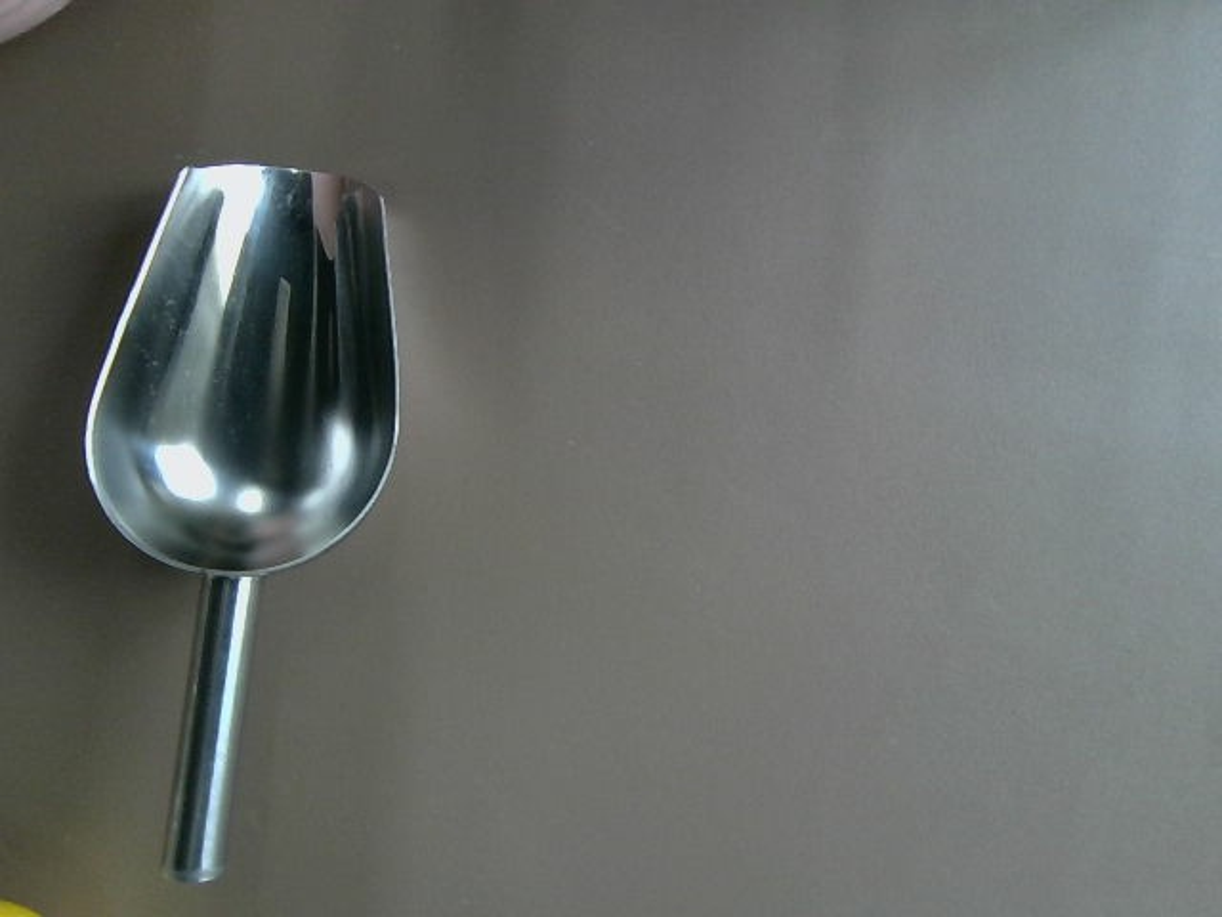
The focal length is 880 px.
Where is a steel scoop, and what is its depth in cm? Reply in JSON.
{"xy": [243, 428], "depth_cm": 30.4}
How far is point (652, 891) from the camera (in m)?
0.343
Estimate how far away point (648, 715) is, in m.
0.341
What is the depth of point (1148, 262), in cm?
35.5
